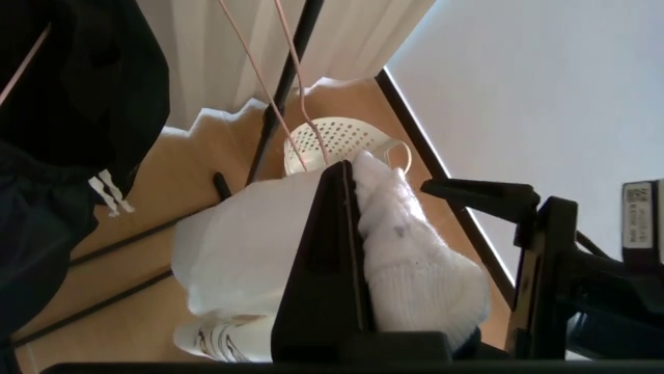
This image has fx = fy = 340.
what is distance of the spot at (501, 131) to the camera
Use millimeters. 1340mm.
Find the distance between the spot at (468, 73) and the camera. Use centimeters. 135.7cm.
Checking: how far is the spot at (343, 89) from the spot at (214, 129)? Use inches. 27.3in.
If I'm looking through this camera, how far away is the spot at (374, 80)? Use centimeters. 184.7cm.
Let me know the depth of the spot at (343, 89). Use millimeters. 1763mm.
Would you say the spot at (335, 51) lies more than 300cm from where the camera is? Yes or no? No.
